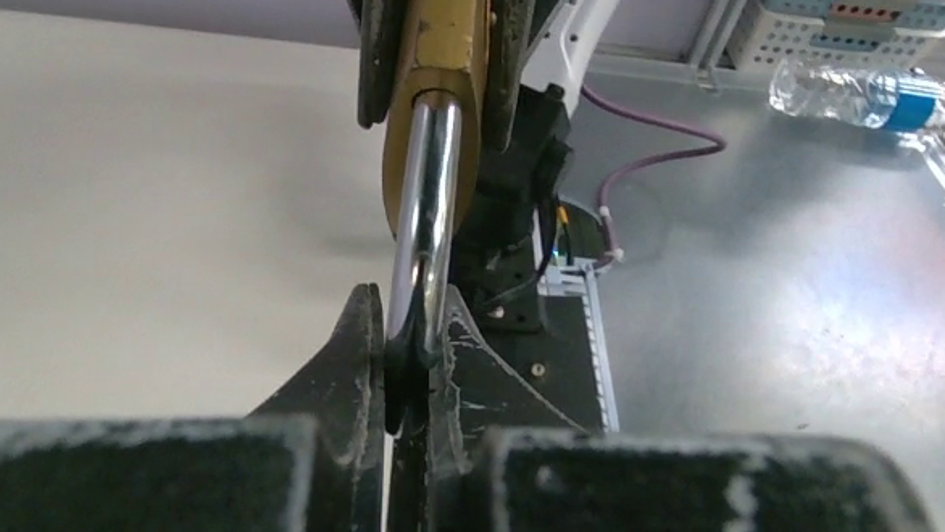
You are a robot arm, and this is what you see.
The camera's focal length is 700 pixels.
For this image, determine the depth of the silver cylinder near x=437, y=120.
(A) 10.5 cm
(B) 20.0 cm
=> A
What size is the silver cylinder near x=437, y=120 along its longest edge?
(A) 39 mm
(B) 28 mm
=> A
